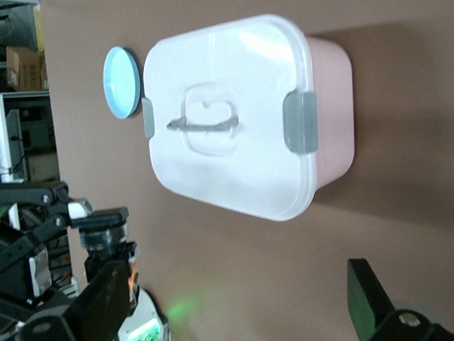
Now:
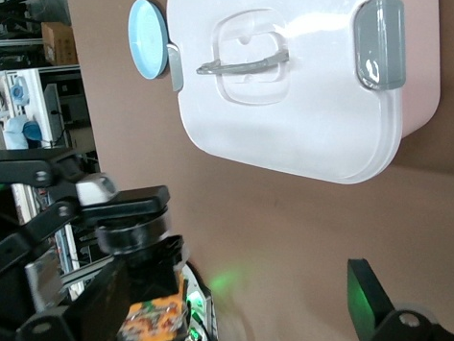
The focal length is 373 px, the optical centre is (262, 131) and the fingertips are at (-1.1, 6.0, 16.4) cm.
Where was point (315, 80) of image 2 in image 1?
[256, 141]
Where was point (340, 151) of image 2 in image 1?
[273, 195]
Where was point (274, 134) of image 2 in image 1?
[226, 179]
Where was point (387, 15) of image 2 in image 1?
[304, 103]
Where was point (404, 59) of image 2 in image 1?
[317, 133]
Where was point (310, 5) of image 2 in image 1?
[254, 87]
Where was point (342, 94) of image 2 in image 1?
[275, 154]
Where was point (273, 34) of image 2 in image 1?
[228, 103]
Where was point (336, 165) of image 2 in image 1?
[271, 205]
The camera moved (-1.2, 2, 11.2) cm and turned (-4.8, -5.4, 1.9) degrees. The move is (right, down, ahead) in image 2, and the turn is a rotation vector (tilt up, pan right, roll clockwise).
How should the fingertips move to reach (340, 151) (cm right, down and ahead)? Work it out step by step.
In image 1: (273, 195)
Lens distortion: small
Corrected for the turn = (273, 195) rotated by (4.8, 5.4, -1.9) degrees = (310, 163)
Parallax in x = 310 - 340 = -30 px
Pixels from centre = 310 - 262 = 48 px
Depth = (focal length * move right - pixels from centre * move ahead) / parallax = (373 * (-1.2) - 48 * 11.2) / (-30) = (-447.6 - 537.6) / (-30) = -985.2 / (-30) = 32.8 cm
Right of the camera = (x - centre x) * depth / focal length = (340 - 262) * 32.8 / 373 = 6.9 cm
Down from the camera = (y - centre y) * depth / focal length = (151 - 131) * 32.8 / 373 = 1.8 cm
From the fingertips = (right, down, depth) - fingertips = (6.9, 1.8, 32.8) - (-1.1, 6.0, 16.4) = (8.0, -4.2, 16.4) cm
Would closing now pinch that exact spot? no
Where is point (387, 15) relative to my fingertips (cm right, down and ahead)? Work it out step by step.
In image 1: (304, 103)
Lens distortion: small
Corrected for the turn = (304, 103) rotated by (4.8, 5.4, -1.9) degrees = (339, 69)
Parallax in y = 69 - 15 = 54 px
Pixels from centre = 69 - 131 = -62 px
Depth = (focal length * move down - pixels from centre * move ahead) / parallax = (373 * 2 - (-62) * 11.2) / 54 = (746 - (-694.4)) / 54 = 1440.4 / 54 = 26.7 cm
Right of the camera = (x - centre x) * depth / focal length = (387 - 262) * 26.7 / 373 = 8.9 cm
Down from the camera = (y - centre y) * depth / focal length = (15 - 131) * 26.7 / 373 = -8.3 cm
From the fingertips = (right, down, depth) - fingertips = (8.9, -8.3, 26.7) - (-1.1, 6.0, 16.4) = (10.0, -14.3, 10.3) cm
Would closing now pinch that exact spot? no
